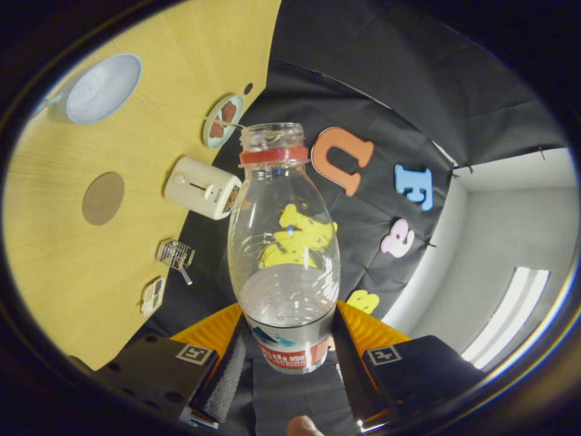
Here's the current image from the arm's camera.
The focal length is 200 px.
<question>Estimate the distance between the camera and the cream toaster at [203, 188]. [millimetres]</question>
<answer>449</answer>
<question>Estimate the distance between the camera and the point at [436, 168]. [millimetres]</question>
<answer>1161</answer>
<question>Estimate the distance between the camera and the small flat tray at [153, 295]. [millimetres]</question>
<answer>526</answer>
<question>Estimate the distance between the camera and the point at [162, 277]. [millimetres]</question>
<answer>618</answer>
